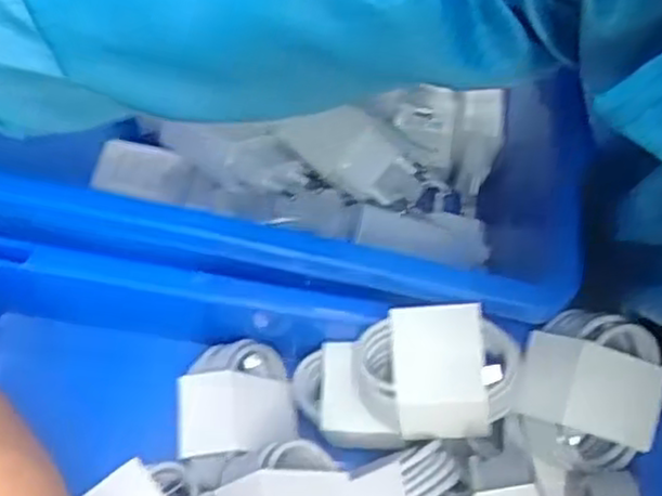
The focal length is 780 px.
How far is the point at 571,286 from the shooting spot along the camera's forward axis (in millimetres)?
320

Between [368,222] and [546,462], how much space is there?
0.129m

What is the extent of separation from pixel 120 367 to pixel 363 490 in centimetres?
12.6

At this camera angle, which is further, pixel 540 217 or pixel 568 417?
pixel 540 217

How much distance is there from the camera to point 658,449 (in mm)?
317

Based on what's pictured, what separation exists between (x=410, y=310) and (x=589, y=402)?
7.9 centimetres

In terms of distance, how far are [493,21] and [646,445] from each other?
182mm

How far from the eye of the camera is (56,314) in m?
0.368

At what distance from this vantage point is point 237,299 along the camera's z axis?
333 millimetres

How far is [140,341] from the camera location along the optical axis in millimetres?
368

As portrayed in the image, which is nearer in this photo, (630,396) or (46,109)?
(46,109)

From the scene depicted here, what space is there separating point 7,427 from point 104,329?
95 mm

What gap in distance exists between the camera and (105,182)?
1.254ft

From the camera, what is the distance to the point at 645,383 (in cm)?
31.9

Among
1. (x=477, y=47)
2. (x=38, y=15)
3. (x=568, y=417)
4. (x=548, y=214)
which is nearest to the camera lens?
(x=38, y=15)

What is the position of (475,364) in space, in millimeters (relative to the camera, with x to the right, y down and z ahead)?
(58, 47, 317)

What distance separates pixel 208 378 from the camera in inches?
13.38

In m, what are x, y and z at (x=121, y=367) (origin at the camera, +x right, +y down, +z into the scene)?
(-0.097, 0.055, 0.358)

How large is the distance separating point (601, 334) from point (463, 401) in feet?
0.210

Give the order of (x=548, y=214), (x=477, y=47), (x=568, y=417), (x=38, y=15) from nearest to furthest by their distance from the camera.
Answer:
(x=38, y=15) < (x=477, y=47) < (x=568, y=417) < (x=548, y=214)

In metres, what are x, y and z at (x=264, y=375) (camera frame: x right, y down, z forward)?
(-0.030, 0.058, 0.357)

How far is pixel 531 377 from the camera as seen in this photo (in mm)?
324

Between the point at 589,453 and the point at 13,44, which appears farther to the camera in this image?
the point at 589,453
